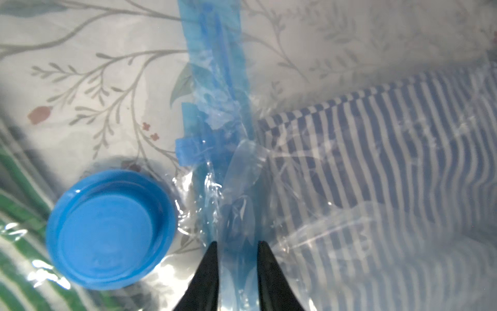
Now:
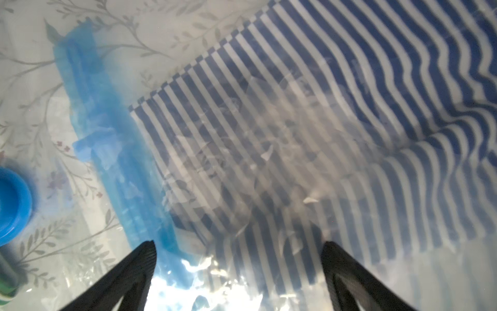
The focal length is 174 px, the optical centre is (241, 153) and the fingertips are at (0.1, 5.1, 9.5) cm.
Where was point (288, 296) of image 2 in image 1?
out of view
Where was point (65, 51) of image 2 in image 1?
[198, 15]
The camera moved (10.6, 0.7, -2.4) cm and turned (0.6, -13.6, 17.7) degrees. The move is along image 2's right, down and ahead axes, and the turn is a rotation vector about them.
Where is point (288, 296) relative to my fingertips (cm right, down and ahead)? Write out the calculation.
Match in image 1: out of view, so can't triangulate
Depth: about 10.9 cm
Right of the camera: about 3.0 cm
Down from the camera: about 8.4 cm
Offset = (right, down, depth) - fingertips = (3.0, 8.4, 10.9) - (0.1, 5.1, 9.5) = (2.9, 3.3, 1.4) cm
Between the fingers? no
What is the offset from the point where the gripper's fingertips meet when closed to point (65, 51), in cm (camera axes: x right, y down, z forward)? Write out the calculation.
Match in image 1: (198, 15)
Lens distortion: small
Corrected for the turn = (198, 15) rotated by (-0.6, 13.6, -17.7) degrees = (203, 38)
Parallax in x = 203 - 65 = 138 px
Pixels from centre = 203 - 241 = -38 px
Depth = (focal length * move right - pixels from centre * move ahead) / parallax = (174 * 10.6 - (-38) * (-2.4)) / 138 = (1844.4 - 91.2) / 138 = 1753.2 / 138 = 12.7 cm
Right of the camera: about -12.9 cm
Down from the camera: about -6.9 cm
Offset = (right, down, depth) - fingertips = (-12.9, -6.9, 12.7) - (0.1, 5.1, 9.5) = (-13.0, -12.0, 3.2) cm
Between the fingers? no
